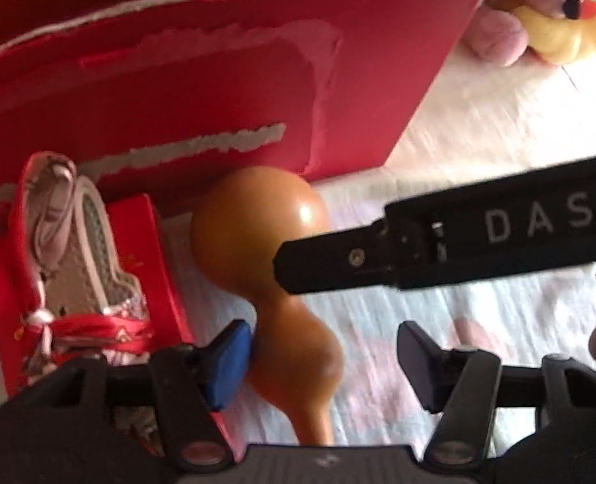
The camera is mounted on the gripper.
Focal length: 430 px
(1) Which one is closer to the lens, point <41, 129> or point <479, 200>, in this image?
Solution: point <479, 200>
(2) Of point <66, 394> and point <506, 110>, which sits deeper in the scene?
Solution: point <506, 110>
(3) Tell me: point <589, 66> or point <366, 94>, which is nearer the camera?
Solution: point <366, 94>
